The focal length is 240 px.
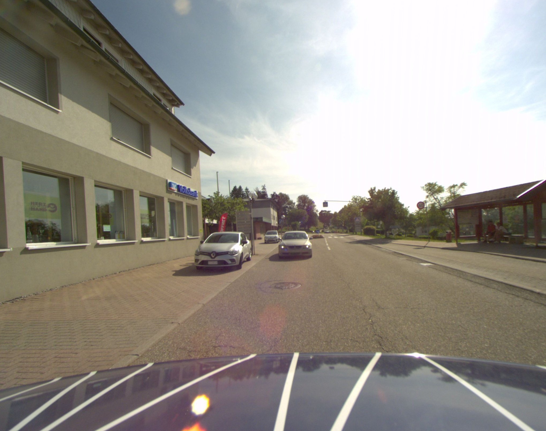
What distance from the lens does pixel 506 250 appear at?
10109mm

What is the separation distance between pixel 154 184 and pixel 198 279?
5.25 metres

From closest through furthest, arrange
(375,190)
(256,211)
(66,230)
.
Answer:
(66,230)
(375,190)
(256,211)

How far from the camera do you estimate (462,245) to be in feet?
43.9

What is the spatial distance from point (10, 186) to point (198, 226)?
9799mm

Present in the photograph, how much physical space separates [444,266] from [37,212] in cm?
1288

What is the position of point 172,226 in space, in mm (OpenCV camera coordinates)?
(-5325, 669, 13720)

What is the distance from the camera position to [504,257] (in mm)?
8918

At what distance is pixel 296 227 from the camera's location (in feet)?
219

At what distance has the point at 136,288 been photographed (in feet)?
23.9

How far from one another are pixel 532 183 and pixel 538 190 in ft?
3.26

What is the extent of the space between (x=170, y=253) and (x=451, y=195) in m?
75.7

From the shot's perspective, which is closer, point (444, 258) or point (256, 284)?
point (256, 284)

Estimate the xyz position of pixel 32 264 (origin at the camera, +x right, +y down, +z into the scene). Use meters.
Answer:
(-5.52, 1.17, 6.17)

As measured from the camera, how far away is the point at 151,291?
6.83 metres

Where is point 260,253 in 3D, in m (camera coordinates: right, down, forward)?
(-0.77, 2.66, 16.83)

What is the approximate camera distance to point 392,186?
25618 mm

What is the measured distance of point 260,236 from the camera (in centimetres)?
4224

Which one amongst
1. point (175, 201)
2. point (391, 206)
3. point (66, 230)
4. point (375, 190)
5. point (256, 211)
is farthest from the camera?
point (256, 211)

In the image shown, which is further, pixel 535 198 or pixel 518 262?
pixel 535 198

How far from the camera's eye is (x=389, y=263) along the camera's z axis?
9697mm

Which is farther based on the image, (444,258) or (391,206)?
(391,206)

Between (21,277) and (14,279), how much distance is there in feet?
0.53
